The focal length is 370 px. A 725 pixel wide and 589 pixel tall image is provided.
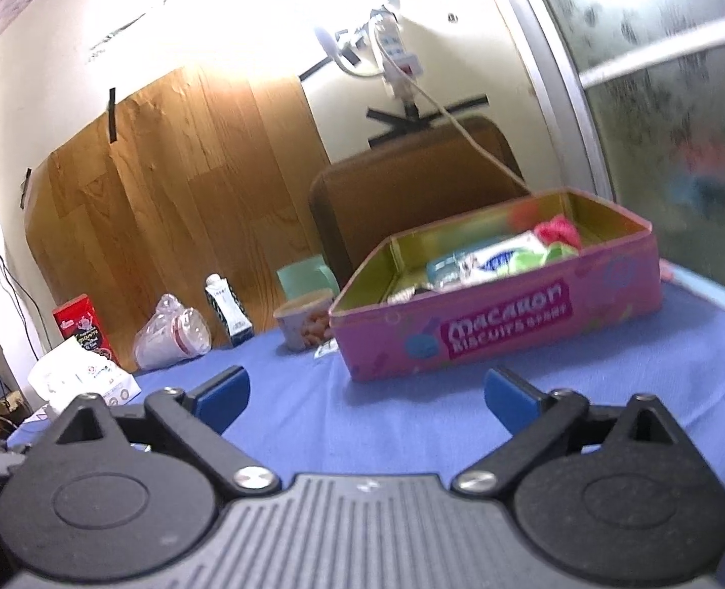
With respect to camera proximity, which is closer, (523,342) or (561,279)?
(561,279)

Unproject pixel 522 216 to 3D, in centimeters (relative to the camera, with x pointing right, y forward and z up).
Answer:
(24.4, 52.8, 11.7)

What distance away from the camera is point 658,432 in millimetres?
62

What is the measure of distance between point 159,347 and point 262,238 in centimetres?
28.2

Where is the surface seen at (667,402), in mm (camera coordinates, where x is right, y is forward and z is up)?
(185, 166, -68)

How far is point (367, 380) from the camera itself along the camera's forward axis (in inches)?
13.29

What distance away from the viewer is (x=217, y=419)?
0.105 meters

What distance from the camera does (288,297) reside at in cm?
59.5

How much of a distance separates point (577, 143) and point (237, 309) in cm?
68.9

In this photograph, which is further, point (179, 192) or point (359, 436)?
point (179, 192)

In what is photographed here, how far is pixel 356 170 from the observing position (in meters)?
0.610

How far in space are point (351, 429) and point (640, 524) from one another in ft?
0.837

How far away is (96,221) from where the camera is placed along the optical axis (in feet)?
2.149

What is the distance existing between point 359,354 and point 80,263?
0.739m

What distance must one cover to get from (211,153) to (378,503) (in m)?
0.702

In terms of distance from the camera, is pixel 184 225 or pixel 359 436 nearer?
pixel 359 436

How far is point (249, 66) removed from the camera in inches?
22.63

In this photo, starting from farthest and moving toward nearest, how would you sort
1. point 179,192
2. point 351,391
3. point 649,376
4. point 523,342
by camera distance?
point 179,192
point 351,391
point 523,342
point 649,376

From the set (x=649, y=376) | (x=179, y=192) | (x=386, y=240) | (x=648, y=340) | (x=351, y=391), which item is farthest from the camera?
(x=179, y=192)

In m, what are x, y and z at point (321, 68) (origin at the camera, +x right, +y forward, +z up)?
(-0.075, 0.580, 0.403)

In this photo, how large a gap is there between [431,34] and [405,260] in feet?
1.394

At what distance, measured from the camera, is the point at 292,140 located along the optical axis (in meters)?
0.617

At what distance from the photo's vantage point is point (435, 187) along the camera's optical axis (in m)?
0.607
